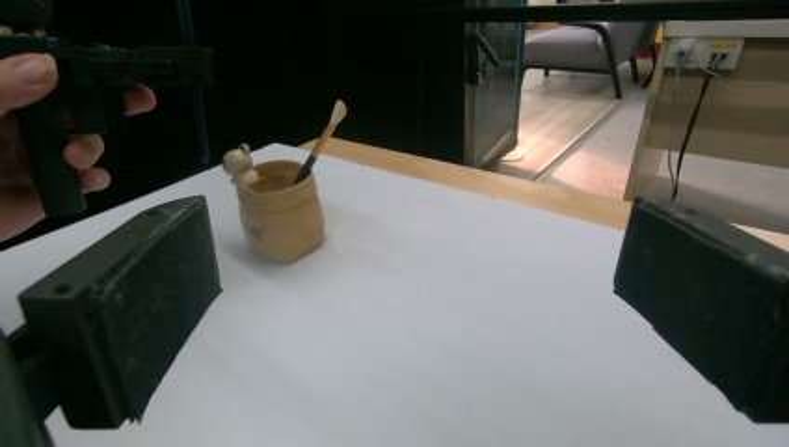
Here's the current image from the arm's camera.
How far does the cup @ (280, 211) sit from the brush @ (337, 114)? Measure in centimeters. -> 9.9
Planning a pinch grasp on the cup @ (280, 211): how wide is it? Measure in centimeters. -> 7.5
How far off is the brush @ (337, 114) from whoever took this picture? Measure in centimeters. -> 35.5
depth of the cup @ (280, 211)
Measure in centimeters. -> 35.3
